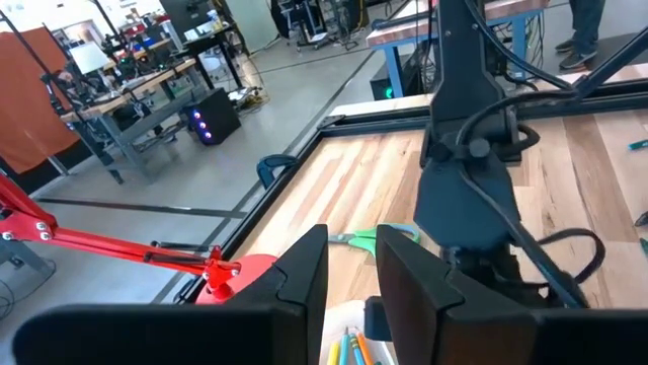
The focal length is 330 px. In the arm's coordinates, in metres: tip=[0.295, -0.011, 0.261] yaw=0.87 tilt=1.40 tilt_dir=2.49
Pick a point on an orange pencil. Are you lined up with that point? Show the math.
Orange pencil: at (366, 350)
Spot straight below the gripper: below the picture
Error right in the picture ≈ -0.045 m
Error up in the picture ≈ 0.132 m
Picture right, in the arm's axes = (cos(yaw), sin(yaw)) = (cos(0.87), sin(0.87)) = (0.645, 0.764)
Picture up, in the arm's axes = (-sin(yaw), cos(yaw)) = (-0.764, 0.645)
Move = error right × picture right + error up × picture up = -0.045 × (0.645, 0.764) + 0.132 × (-0.764, 0.645) = (-0.130, 0.051) m
Target = tip + move = (0.295, -0.011) + (-0.130, 0.051) = (0.165, 0.040) m
Distance to move = √((-0.130)² + 0.051²) = 0.140 m
Lined up (within 0.02 m)? 0.140 ≥ 0.02, so no
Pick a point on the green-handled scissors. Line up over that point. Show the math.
Green-handled scissors: at (360, 238)
Spot straight below the gripper: below the picture
Error right in the picture ≈ -0.032 m
Error up in the picture ≈ 0.304 m
Picture right, in the arm's axes = (cos(yaw), sin(yaw)) = (cos(0.87), sin(0.87)) = (0.645, 0.764)
Picture up, in the arm's axes = (-sin(yaw), cos(yaw)) = (-0.764, 0.645)
Move = error right × picture right + error up × picture up = -0.032 × (0.645, 0.764) + 0.304 × (-0.764, 0.645) = (-0.253, 0.172) m
Target = tip + move = (0.295, -0.011) + (-0.253, 0.172) = (0.042, 0.161) m
Distance to move = √((-0.253)² + 0.172²) = 0.306 m
Lined up before the move (within 0.02 m)? 0.306 ≥ 0.02, so no
